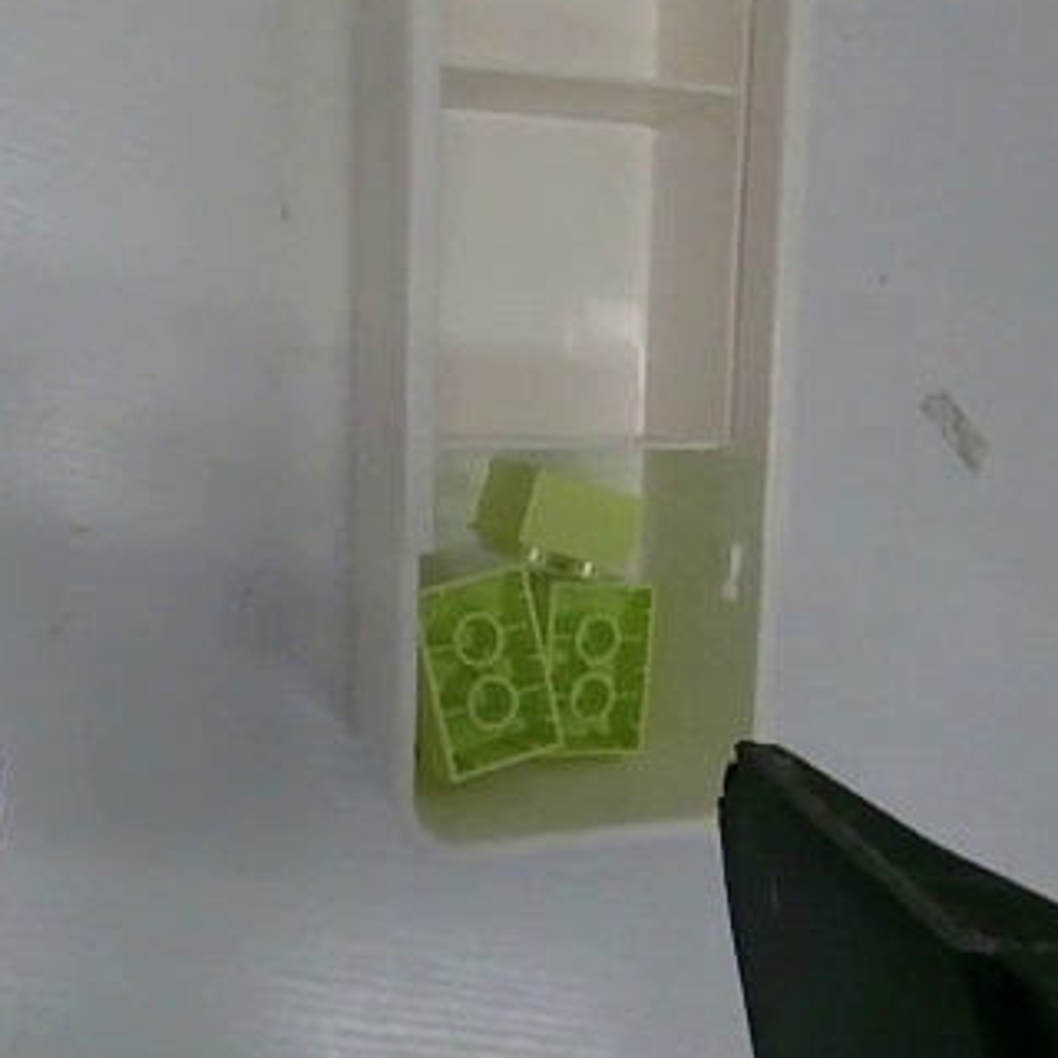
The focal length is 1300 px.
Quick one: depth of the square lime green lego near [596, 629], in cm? About 34 centimetres.
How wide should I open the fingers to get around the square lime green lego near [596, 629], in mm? About 26 millimetres.
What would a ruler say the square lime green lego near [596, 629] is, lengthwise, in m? About 0.04 metres.
